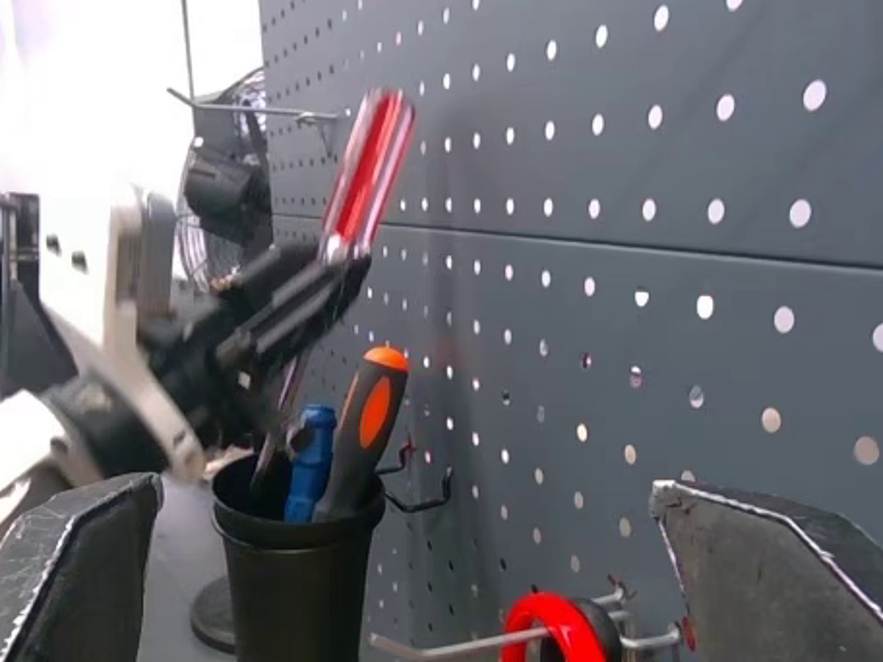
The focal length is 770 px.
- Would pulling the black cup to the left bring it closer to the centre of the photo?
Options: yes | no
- no
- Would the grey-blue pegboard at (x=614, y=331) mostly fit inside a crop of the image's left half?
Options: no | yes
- no
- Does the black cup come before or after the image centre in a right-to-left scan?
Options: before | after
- after
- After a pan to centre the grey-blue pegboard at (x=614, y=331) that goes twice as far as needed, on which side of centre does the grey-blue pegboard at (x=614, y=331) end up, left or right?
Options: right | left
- left
